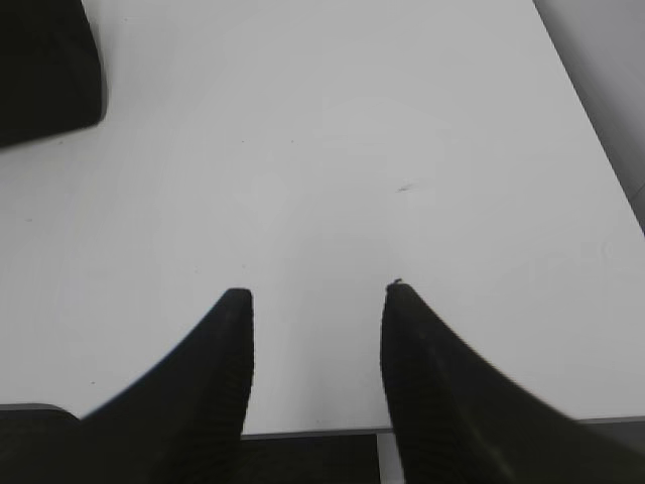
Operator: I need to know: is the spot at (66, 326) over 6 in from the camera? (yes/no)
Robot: Yes
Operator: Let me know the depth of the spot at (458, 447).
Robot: Around 6.7 cm.
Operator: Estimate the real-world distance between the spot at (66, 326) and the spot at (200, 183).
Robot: Around 13.7 cm, point to point.
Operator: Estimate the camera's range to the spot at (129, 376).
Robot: 30.6 cm.
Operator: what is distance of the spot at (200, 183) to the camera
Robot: About 38.8 cm from the camera.
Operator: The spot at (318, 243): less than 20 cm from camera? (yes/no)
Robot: No
